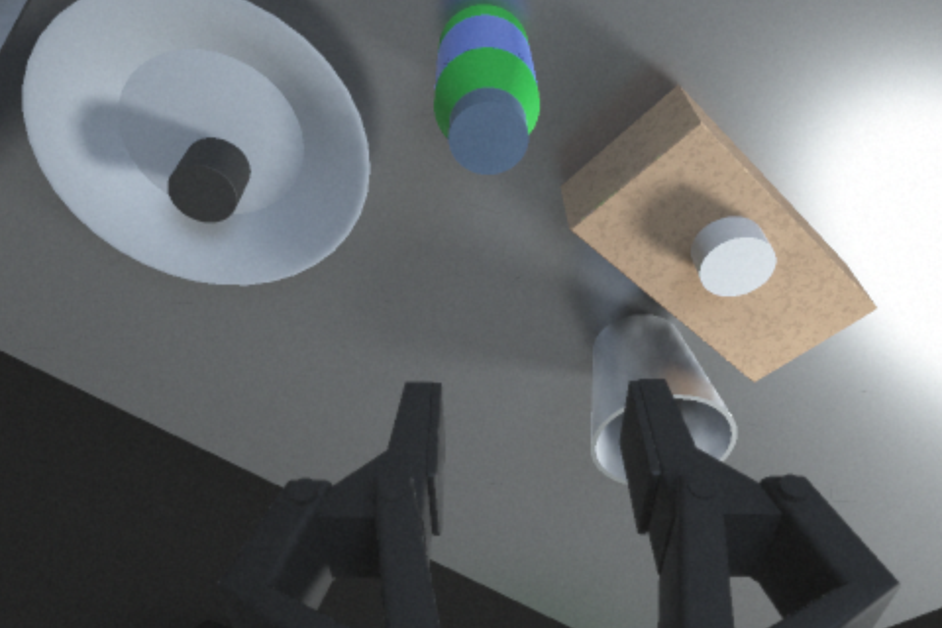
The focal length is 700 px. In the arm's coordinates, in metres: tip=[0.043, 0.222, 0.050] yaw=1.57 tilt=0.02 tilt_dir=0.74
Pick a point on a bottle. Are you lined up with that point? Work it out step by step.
Bottle: pixel (485, 89)
Where the gripper would land: (503, 116)
Error right in the picture ≈ -0.007 m
Error up in the picture ≈ 0.005 m
Picture right, in the arm's axes = (cos(yaw), sin(yaw)) = (cos(1.57), sin(1.57)) = (0.001, 1.000)
Picture up, in the arm's axes = (-sin(yaw), cos(yaw)) = (-1.000, 0.001)
Move = error right × picture right + error up × picture up = -0.007 × (0.001, 1.000) + 0.005 × (-1.000, 0.001) = (-0.005, -0.007) m
Target = tip + move = (0.043, 0.222) + (-0.005, -0.007) = (0.038, 0.215) m
Length of the move = √((-0.005)² + (-0.007)²) = 0.009 m
Lined up (within 0.02 m)? 0.009 < 0.02, so yes
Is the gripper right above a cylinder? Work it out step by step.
Cylinder: pixel (209, 179)
Where the gripper would land: (503, 116)
Error right in the picture ≈ -0.139 m
Error up in the picture ≈ -0.057 m
Picture right, in the arm's axes = (cos(yaw), sin(yaw)) = (cos(1.57), sin(1.57)) = (0.001, 1.000)
Picture up, in the arm's axes = (-sin(yaw), cos(yaw)) = (-1.000, 0.001)
Move = error right × picture right + error up × picture up = -0.139 × (0.001, 1.000) + (-0.057) × (-1.000, 0.001) = (0.057, -0.139) m
Target = tip + move = (0.043, 0.222) + (0.057, -0.139) = (0.100, 0.083) m
Length of the move = √(0.057² + (-0.139)²) = 0.150 m
Lined up (within 0.02 m)? 0.150 ≥ 0.02, so no
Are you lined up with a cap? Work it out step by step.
Cap: pixel (732, 256)
Where the gripper would land: (503, 116)
Error right in the picture ≈ 0.111 m
Error up in the picture ≈ -0.090 m
Picture right, in the arm's axes = (cos(yaw), sin(yaw)) = (cos(1.57), sin(1.57)) = (0.001, 1.000)
Picture up, in the arm's axes = (-sin(yaw), cos(yaw)) = (-1.000, 0.001)
Move = error right × picture right + error up × picture up = 0.111 × (0.001, 1.000) + (-0.090) × (-1.000, 0.001) = (0.090, 0.111) m
Target = tip + move = (0.043, 0.222) + (0.090, 0.111) = (0.133, 0.333) m
Length of the move = √(0.090² + 0.111²) = 0.143 m
Lined up (within 0.02 m)? 0.143 ≥ 0.02, so no
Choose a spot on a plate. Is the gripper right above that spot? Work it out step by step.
Plate: pixel (177, 93)
Where the gripper would land: (503, 116)
Error right in the picture ≈ -0.155 m
Error up in the picture ≈ -0.025 m (measured parallel to the ground, though from here the point appears above the landing spot)
Picture right, in the arm's axes = (cos(yaw), sin(yaw)) = (cos(1.57), sin(1.57)) = (0.001, 1.000)
Picture up, in the arm's axes = (-sin(yaw), cos(yaw)) = (-1.000, 0.001)
Move = error right × picture right + error up × picture up = -0.155 × (0.001, 1.000) + (-0.025) × (-1.000, 0.001) = (0.025, -0.155) m
Target = tip + move = (0.043, 0.222) + (0.025, -0.155) = (0.068, 0.067) m
Length of the move = √(0.025² + (-0.155)²) = 0.157 m
Lined up (within 0.02 m)? 0.157 ≥ 0.02, so no
